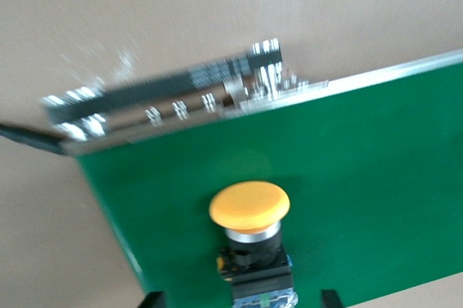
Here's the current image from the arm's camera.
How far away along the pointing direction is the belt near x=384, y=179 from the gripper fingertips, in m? Approximately 0.026m
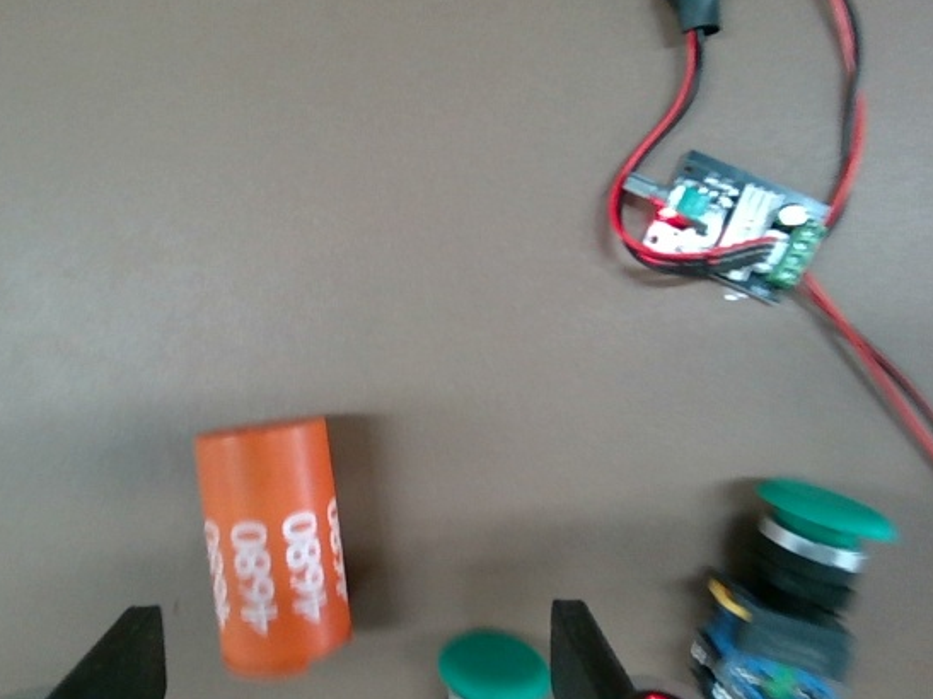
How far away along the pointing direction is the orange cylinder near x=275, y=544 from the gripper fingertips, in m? Approximately 0.048m
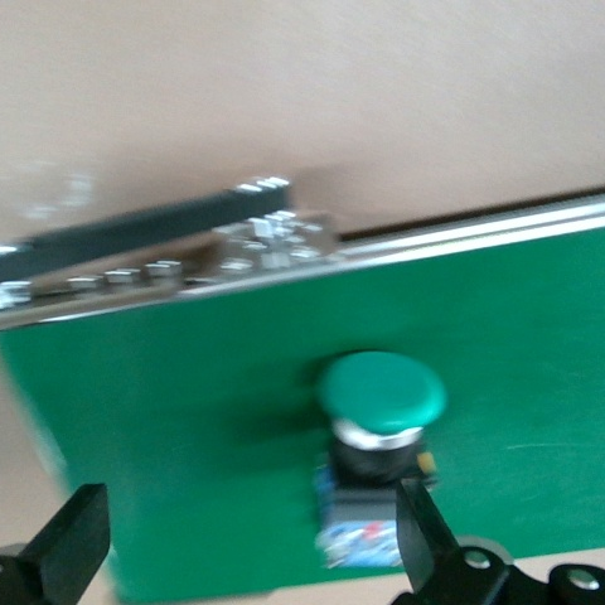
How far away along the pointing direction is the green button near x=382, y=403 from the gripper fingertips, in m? Approximately 0.006m
